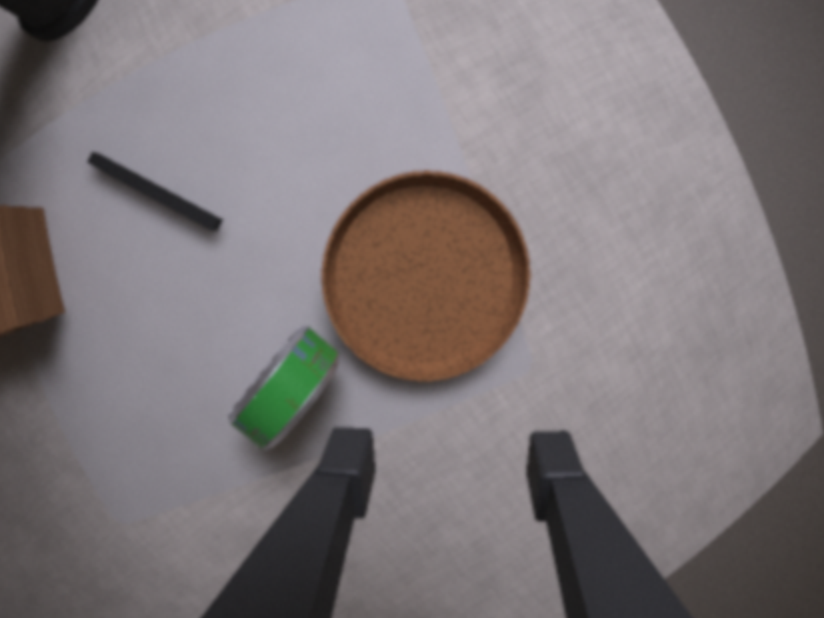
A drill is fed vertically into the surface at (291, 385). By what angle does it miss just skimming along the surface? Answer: 65°
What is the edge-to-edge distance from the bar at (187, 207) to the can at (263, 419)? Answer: 4 inches
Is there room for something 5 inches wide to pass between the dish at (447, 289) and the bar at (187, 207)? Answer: no
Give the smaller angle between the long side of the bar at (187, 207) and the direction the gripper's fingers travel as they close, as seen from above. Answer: 28°
